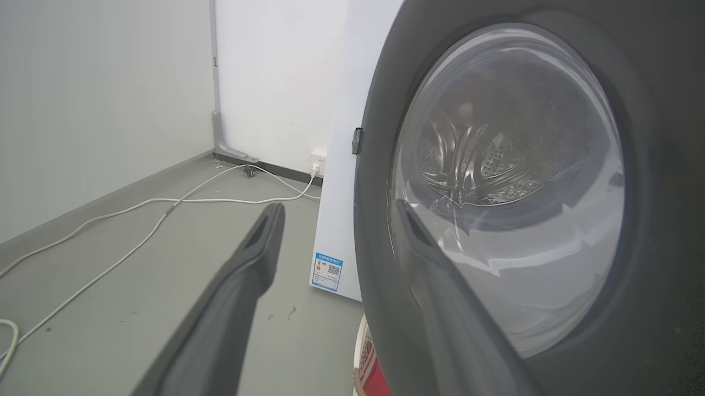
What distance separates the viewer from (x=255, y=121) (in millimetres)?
1225

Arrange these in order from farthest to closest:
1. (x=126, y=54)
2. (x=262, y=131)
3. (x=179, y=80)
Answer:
(x=262, y=131) → (x=179, y=80) → (x=126, y=54)

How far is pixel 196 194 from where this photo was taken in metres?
1.070

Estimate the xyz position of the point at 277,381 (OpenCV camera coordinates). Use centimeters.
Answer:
(-14.5, 38.9, 53.8)

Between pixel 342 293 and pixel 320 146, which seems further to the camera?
pixel 320 146

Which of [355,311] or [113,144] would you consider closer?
[355,311]

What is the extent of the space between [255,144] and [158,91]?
0.440 metres

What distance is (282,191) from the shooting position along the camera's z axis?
3.926 ft

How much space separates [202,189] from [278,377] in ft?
2.684

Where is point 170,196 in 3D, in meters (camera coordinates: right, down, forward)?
(-0.683, 0.028, 1.029)

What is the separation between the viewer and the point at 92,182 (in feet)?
2.600

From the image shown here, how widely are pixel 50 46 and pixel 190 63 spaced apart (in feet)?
1.465

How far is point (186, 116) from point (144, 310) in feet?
2.449

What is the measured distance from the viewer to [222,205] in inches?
40.73

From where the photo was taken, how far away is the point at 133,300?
25.17 inches

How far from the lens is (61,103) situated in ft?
2.148

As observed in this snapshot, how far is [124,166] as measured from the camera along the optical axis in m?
0.875

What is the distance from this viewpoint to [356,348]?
1.484 feet

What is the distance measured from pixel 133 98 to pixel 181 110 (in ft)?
0.661

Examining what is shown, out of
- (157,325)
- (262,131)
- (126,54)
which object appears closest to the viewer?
(157,325)

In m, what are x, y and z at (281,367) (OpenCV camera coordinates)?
(-0.142, 0.375, 0.563)

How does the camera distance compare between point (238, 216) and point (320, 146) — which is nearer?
point (238, 216)

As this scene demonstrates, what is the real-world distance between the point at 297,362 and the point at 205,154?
1012mm
